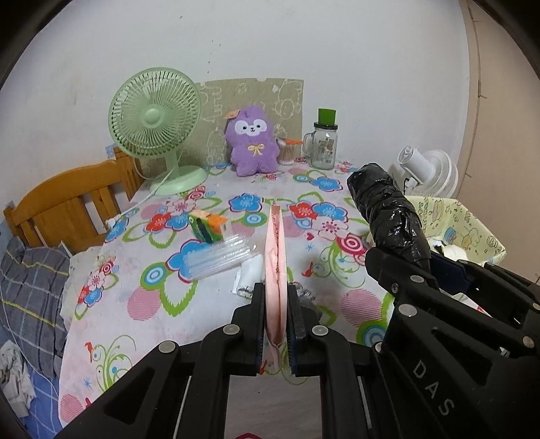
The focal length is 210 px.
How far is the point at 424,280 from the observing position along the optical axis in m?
0.07

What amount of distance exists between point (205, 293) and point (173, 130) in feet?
1.15

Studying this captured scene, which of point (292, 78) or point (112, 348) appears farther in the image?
point (292, 78)

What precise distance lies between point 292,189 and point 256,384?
41.6cm

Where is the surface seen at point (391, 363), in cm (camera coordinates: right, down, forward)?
(4.0, 4.2, 5.1)

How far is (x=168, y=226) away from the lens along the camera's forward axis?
0.37 m

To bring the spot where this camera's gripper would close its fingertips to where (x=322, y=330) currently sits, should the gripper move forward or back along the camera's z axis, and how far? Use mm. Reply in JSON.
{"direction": "back", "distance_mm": 55}

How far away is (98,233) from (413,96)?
148.6 cm

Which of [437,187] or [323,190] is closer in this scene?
[323,190]

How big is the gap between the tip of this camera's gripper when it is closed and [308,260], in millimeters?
183

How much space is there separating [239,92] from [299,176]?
331mm

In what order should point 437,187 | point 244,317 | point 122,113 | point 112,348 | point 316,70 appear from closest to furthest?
point 244,317
point 112,348
point 122,113
point 316,70
point 437,187

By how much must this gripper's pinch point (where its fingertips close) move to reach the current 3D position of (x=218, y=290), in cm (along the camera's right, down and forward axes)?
(-7.1, 3.7, 13.1)

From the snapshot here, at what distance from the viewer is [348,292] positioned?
256 mm

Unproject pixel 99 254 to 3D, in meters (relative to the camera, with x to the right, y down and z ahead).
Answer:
(-0.345, 0.036, 0.307)

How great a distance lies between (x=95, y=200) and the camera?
1.801 feet

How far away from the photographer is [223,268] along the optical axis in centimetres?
29.1

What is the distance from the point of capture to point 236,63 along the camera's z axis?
462 millimetres

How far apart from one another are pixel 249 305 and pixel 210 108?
0.64 m

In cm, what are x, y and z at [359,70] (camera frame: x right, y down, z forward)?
(31.8, -60.3, 52.4)

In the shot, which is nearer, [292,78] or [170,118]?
[170,118]

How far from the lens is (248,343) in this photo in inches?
2.84

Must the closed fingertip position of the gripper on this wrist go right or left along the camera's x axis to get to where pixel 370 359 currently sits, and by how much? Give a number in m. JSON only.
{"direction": "right", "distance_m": 0.037}

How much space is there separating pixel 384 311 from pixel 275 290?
0.21 meters

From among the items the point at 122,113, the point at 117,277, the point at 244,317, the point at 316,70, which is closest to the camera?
the point at 244,317

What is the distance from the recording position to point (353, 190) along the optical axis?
0.14 meters

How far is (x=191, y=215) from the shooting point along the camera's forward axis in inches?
12.19
